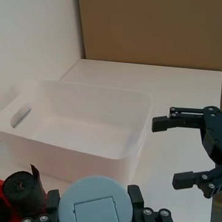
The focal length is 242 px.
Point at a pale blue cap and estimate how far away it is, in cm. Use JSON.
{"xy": [92, 210], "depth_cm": 16.4}
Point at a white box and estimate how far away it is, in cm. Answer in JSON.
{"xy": [78, 128], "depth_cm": 61.9}
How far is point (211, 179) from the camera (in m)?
0.22
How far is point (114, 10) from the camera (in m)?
0.80
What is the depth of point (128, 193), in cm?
16.8
